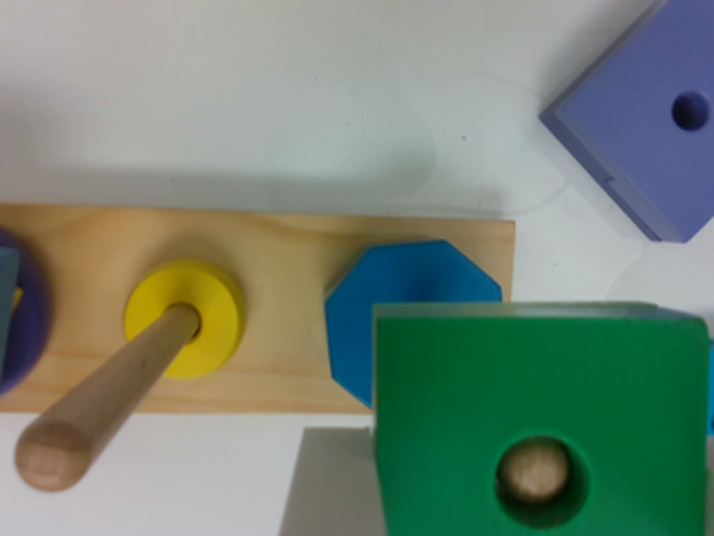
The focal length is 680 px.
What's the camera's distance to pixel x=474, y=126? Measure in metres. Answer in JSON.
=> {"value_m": 0.312}
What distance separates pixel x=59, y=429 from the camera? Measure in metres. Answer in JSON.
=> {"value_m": 0.124}
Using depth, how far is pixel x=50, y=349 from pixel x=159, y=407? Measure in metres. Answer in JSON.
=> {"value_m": 0.050}
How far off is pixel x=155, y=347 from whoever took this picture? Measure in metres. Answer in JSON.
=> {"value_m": 0.200}
